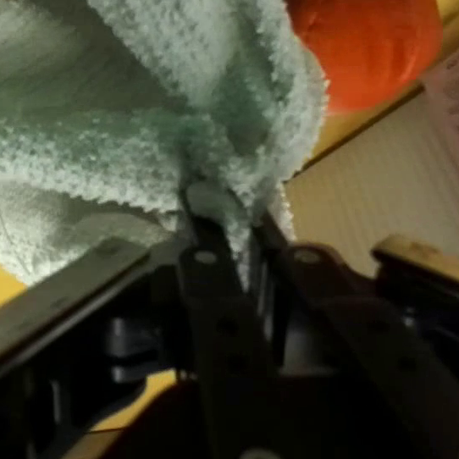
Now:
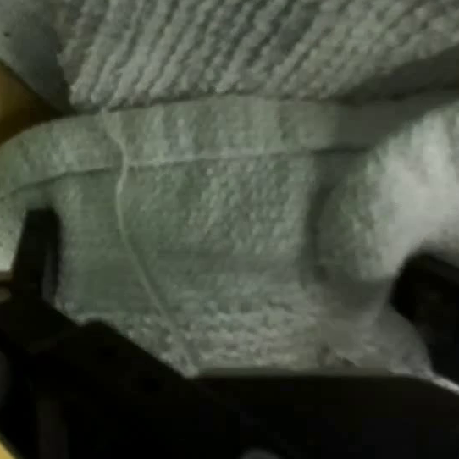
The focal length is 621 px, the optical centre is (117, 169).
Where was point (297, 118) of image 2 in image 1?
out of view
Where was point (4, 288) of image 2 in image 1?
on the gripper
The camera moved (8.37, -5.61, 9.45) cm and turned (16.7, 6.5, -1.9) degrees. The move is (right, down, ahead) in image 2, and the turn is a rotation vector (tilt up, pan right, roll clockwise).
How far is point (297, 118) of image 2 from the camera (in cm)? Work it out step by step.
Same point in image 1: out of view, so can't triangulate
Depth ~ 14.0 cm
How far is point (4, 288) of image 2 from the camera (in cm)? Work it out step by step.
Same point in image 1: it moves with the camera, so can't triangulate
Depth ~ 11.4 cm
